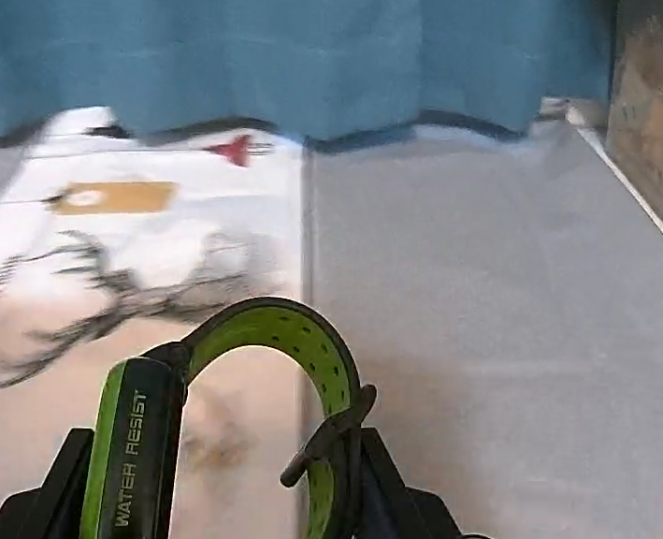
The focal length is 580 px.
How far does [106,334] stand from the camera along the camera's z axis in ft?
1.197

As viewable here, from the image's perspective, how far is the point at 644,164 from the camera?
540mm

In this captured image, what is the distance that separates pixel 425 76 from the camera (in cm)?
56.0

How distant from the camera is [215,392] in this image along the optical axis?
0.331m

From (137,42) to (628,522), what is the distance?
1.828 feet

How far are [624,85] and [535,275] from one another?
0.303 metres

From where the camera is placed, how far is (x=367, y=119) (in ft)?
1.824

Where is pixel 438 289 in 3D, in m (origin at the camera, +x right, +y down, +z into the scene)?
(0.078, 0.014, 0.414)

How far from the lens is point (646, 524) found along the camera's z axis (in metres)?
0.260

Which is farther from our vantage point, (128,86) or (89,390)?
(128,86)

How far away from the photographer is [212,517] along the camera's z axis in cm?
26.4

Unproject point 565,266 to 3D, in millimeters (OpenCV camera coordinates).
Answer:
(189, -4, 437)

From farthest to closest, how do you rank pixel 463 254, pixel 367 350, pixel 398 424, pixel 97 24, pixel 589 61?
1. pixel 589 61
2. pixel 97 24
3. pixel 463 254
4. pixel 367 350
5. pixel 398 424

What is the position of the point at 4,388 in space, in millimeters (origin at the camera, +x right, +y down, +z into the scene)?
(-205, 76, 317)

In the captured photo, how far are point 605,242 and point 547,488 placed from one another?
255 mm

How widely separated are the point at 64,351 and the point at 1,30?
0.410 metres

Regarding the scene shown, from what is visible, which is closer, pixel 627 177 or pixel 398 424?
pixel 398 424

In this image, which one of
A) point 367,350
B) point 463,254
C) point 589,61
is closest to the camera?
point 367,350

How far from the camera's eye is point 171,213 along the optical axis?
0.487 meters

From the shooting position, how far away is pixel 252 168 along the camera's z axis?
1.822 feet

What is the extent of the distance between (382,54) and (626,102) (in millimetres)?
287

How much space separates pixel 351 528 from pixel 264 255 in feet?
1.155

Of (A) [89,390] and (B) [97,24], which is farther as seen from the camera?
(B) [97,24]
